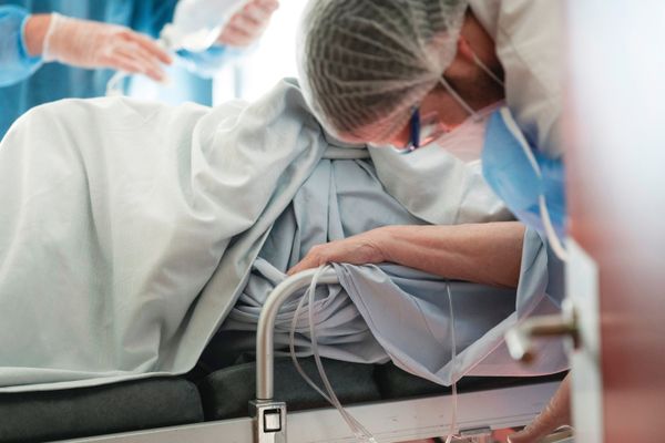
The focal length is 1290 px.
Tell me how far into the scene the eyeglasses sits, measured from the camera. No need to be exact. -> approx. 4 feet
